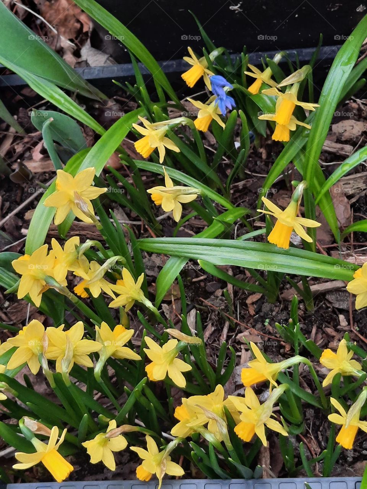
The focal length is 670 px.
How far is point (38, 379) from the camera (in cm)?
59.7
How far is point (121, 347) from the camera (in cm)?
48.2
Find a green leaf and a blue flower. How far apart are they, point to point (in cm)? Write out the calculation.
Green leaf: at (251, 256), depth ≈ 52.8 cm
Blue flower: at (221, 93), depth ≈ 57.3 cm
Difference in the image plane ≈ 14.1 cm
Depth difference = 57.3 − 52.8 = 4.5 cm
Total distance = √(difference in the image plane² + depth difference²) = √(14.1² + 4.5²) = 14.8 cm
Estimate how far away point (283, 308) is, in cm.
60.9
